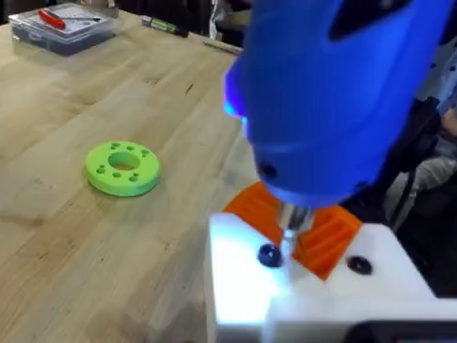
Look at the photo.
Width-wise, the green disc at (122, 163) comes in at 85 mm.
